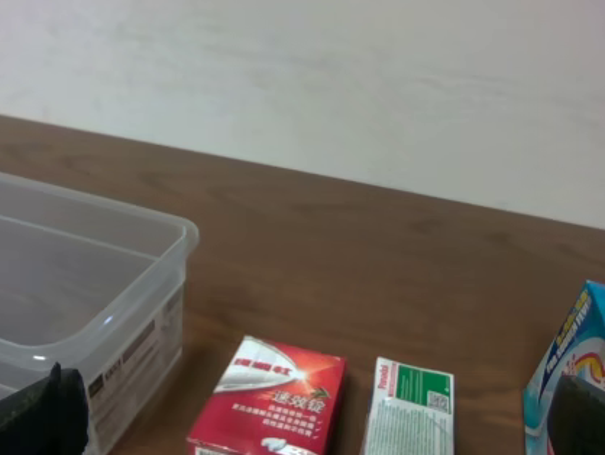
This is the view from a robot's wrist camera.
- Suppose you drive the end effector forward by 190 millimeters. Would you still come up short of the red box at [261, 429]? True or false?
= false
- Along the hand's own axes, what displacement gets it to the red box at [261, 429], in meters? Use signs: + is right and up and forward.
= (-0.030, -0.121, 0.111)
